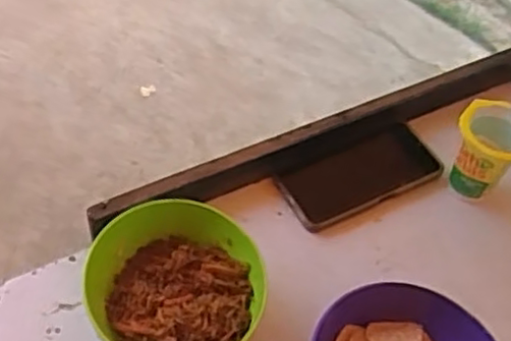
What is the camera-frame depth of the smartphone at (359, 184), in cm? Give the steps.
Edge pixels: (289, 207), (425, 146)
True size parallel to the image plane ≈ 15.6 cm
Size in the image = √((425 − 289)² + (207 − 146)²) = 149 px
Focal length ≈ 690 px
Depth = focal length × true size ÷ size in the image = 690 × 15.6 ÷ 149 = 72.2 cm
